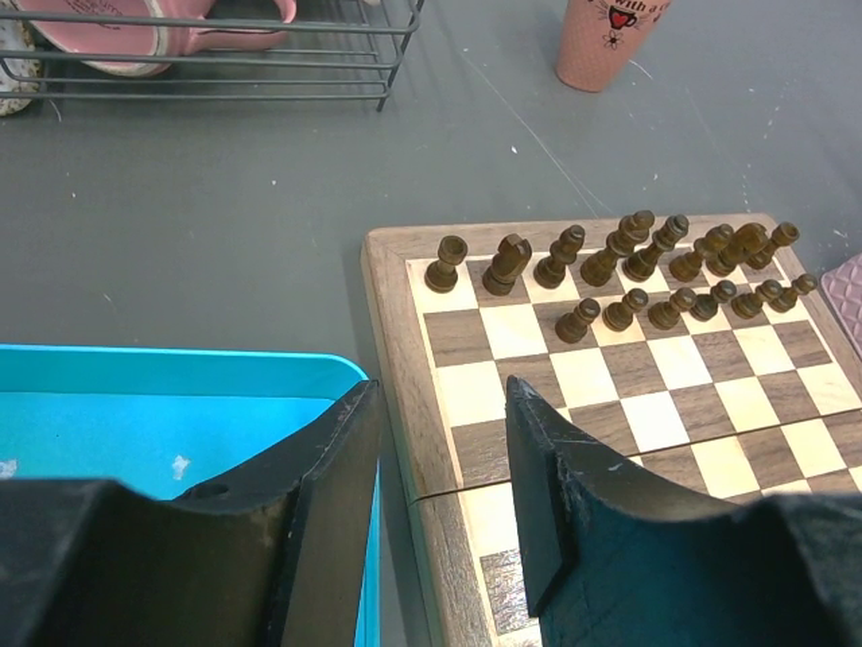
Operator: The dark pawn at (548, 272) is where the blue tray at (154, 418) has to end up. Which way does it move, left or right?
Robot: right
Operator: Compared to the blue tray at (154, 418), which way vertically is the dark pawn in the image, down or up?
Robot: up
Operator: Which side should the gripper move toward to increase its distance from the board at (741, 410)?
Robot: left
